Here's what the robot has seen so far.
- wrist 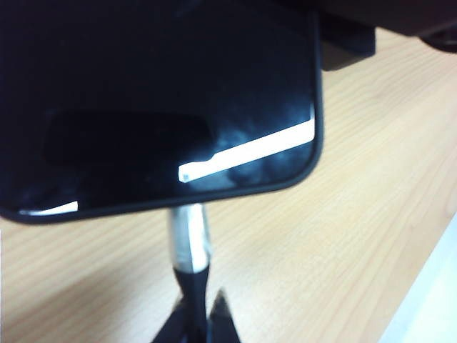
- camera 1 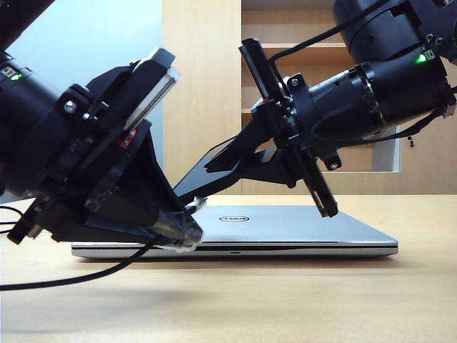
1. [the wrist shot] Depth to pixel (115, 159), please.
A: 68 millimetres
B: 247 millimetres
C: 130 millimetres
A
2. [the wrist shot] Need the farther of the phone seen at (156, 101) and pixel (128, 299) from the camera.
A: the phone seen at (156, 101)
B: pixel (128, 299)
B
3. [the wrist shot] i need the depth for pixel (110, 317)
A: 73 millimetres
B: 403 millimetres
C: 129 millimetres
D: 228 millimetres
C
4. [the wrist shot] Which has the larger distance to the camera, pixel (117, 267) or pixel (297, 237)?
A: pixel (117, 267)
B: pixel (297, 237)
B
